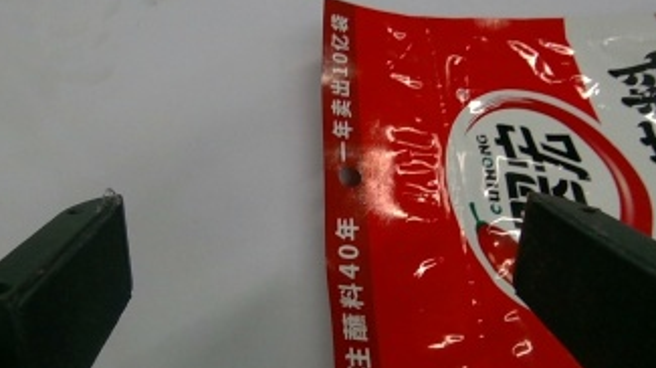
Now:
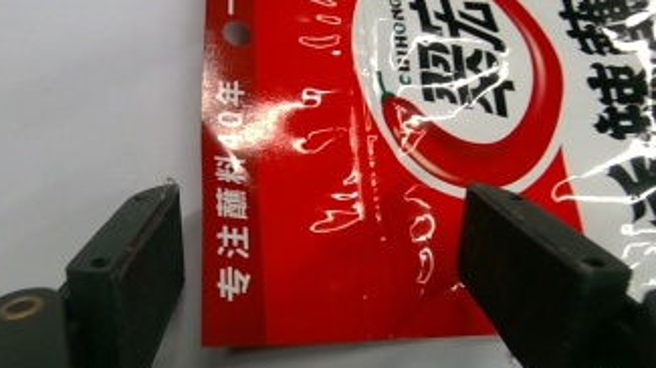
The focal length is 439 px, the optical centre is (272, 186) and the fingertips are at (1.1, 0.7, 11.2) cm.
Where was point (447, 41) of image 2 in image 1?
[532, 172]
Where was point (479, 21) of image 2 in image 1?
[561, 152]
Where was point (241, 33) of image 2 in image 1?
[352, 175]
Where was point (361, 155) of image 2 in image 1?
[461, 280]
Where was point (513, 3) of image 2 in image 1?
[593, 132]
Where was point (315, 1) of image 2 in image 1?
[411, 144]
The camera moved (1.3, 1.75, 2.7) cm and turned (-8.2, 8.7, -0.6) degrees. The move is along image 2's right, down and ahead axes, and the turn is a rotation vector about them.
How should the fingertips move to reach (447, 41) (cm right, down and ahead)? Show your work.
Same point in image 1: (532, 172)
Lens distortion: small
Corrected for the turn = (532, 172) rotated by (8.2, -8.7, 0.6) degrees = (452, 114)
Disparity in y = 114 - 41 = 73 px
Pixels from centre = 114 - 186 = -72 px
Depth = (focal length * move down - pixels from centre * move ahead) / disparity = (439 * 1.75 - (-72) * 2.7) / 73 = (768.25 - (-194.4)) / 73 = 962.65 / 73 = 13.2 cm
Right of the camera = (x - centre x) * depth / focal length = (447 - 272) * 13.2 / 439 = 5.3 cm
Down from the camera = (y - centre y) * depth / focal length = (41 - 186) * 13.2 / 439 = -4.4 cm
Offset = (right, down, depth) - fingertips = (5.3, -4.4, 13.2) - (1.1, 0.7, 11.2) = (4.2, -5.1, 2.0) cm
Between the fingers? no
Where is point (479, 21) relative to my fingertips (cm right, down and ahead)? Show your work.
Same point in image 1: (561, 152)
Lens distortion: small
Corrected for the turn = (561, 152) rotated by (8.2, -8.7, 0.6) degrees = (479, 96)
Disparity in y = 96 - 21 = 75 px
Pixels from centre = 96 - 186 = -90 px
Depth = (focal length * move down - pixels from centre * move ahead) / disparity = (439 * 1.75 - (-90) * 2.7) / 75 = (768.25 - (-243)) / 75 = 1011.25 / 75 = 13.5 cm
Right of the camera = (x - centre x) * depth / focal length = (479 - 272) * 13.5 / 439 = 6.4 cm
Down from the camera = (y - centre y) * depth / focal length = (21 - 186) * 13.5 / 439 = -5.1 cm
Offset = (right, down, depth) - fingertips = (6.4, -5.1, 13.5) - (1.1, 0.7, 11.2) = (5.3, -5.8, 2.3) cm
Between the fingers? no
